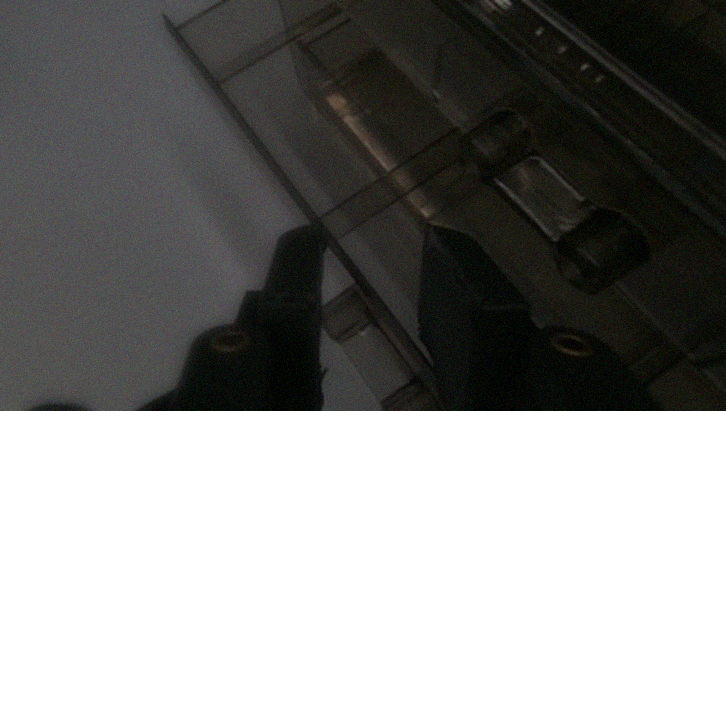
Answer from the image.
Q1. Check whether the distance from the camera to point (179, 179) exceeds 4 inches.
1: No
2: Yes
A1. 2

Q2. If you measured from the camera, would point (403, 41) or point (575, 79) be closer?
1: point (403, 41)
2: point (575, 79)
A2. 2

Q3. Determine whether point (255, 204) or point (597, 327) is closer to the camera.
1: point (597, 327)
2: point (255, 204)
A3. 1

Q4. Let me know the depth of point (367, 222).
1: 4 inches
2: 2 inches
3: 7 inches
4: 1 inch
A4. 3

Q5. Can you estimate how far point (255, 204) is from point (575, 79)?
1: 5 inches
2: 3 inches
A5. 1

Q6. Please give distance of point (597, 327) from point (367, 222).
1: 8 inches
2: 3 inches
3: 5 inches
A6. 2

